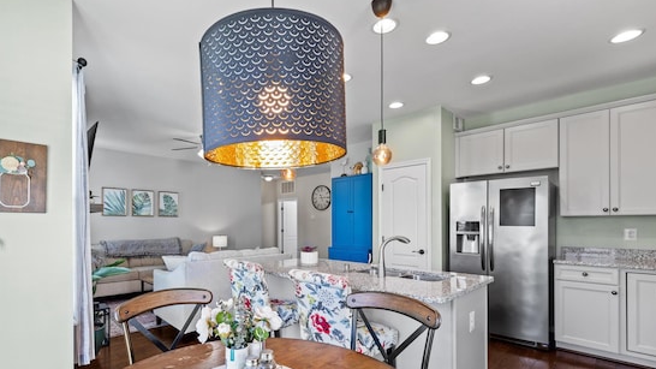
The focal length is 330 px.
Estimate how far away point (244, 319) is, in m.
1.099
